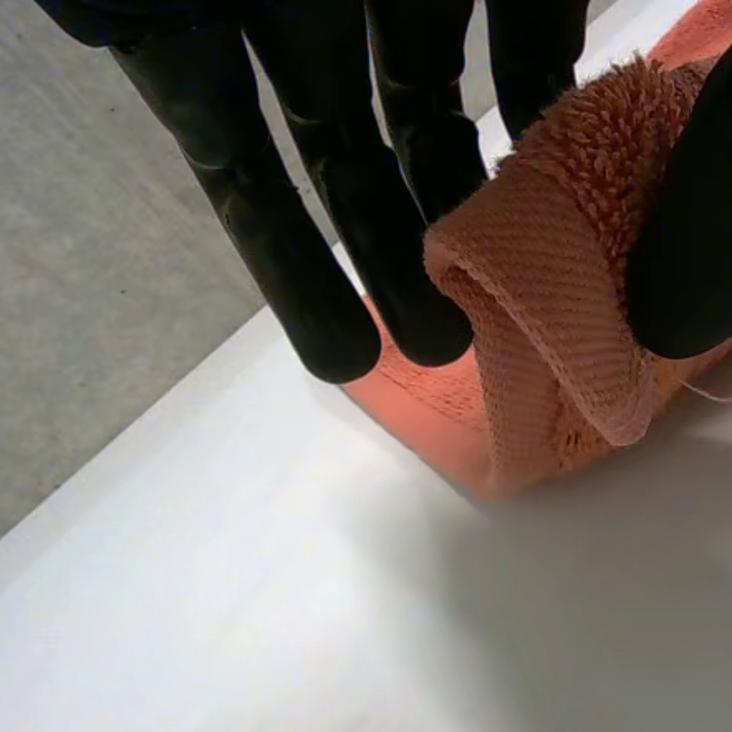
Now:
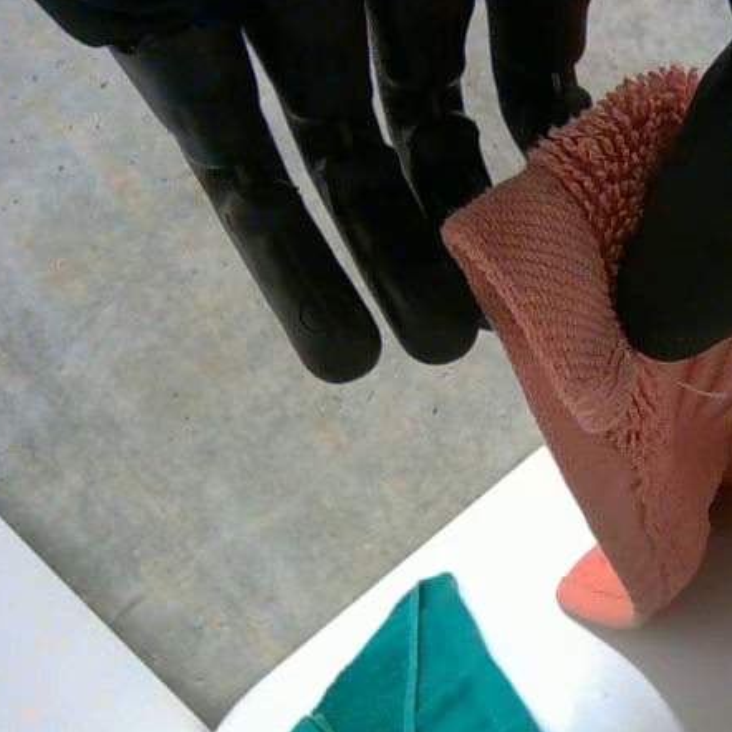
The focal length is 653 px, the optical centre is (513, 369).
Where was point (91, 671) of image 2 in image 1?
out of view
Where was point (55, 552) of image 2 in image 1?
out of view
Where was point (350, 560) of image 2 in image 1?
out of view
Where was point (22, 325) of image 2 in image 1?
out of view
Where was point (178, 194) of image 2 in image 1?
out of view
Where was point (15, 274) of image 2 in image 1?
out of view
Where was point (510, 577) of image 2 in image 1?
[25, 597]
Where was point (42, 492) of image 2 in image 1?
out of view
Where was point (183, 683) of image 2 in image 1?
out of view
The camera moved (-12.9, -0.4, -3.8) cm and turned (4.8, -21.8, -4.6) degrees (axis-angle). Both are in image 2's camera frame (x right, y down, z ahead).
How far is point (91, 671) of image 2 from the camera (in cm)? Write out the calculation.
Match in image 1: out of view, so can't triangulate
Depth by eye ≈ 53.6 cm
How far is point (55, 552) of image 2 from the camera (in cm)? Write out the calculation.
Match in image 1: out of view, so can't triangulate
Depth by eye ≈ 59.0 cm
